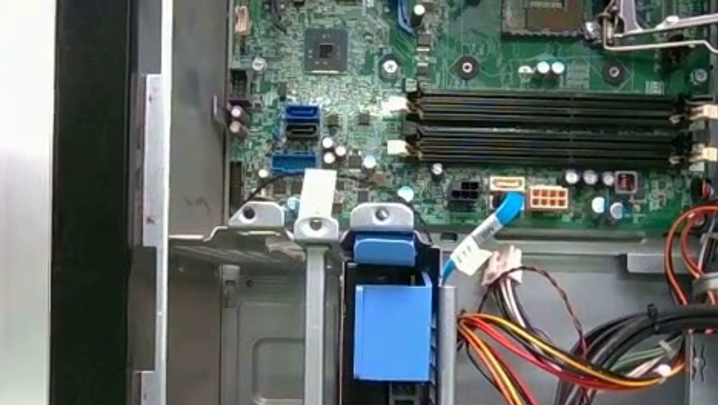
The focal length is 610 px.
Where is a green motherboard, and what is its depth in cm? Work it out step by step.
Pixel: (415, 62)
Edge pixels: (231, 74), (709, 74)
Apparent size = 709 - 231 = 478 px
Physical size ≈ 24.3 cm
Depth = focal length × physical size / apparent size = 610 × 24.3 / 478 = 31.0 cm
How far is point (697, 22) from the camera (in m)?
0.291
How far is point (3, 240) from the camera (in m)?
0.324
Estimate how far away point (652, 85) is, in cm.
31.0
